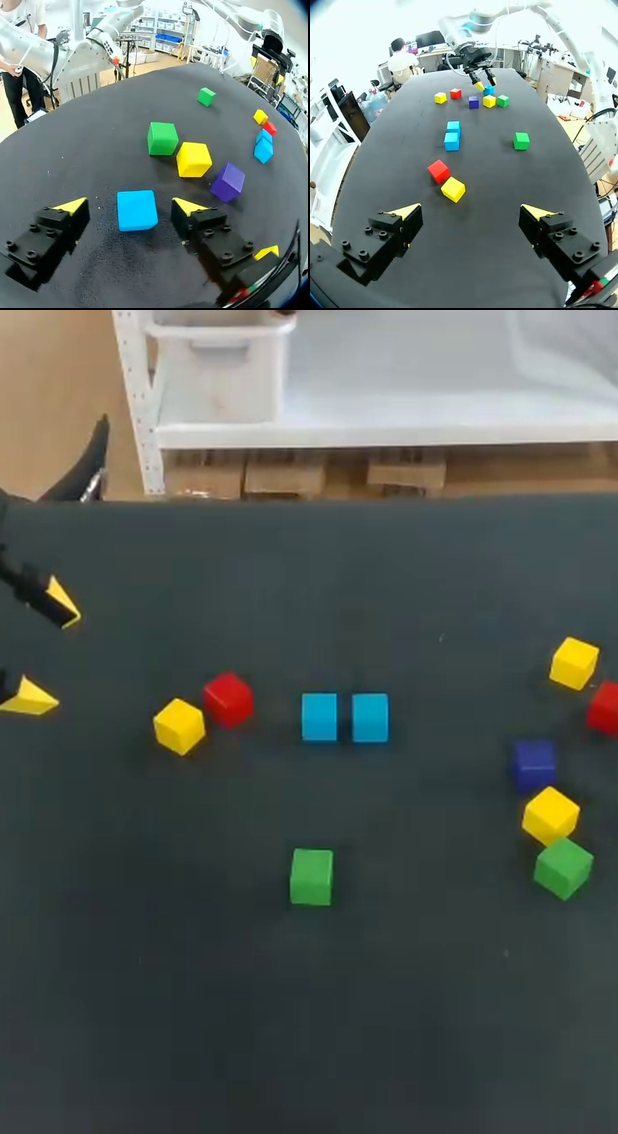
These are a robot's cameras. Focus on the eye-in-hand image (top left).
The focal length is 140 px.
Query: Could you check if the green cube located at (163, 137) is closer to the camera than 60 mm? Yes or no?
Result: no
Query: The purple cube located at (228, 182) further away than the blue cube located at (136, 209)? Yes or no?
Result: yes
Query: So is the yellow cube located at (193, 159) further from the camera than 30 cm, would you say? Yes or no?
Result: no
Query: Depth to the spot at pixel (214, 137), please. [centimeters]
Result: That's 21.8 cm.
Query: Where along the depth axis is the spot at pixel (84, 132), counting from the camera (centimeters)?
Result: Looks like 17.7 cm.
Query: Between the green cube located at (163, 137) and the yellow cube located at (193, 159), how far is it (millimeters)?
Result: I get 41 mm.
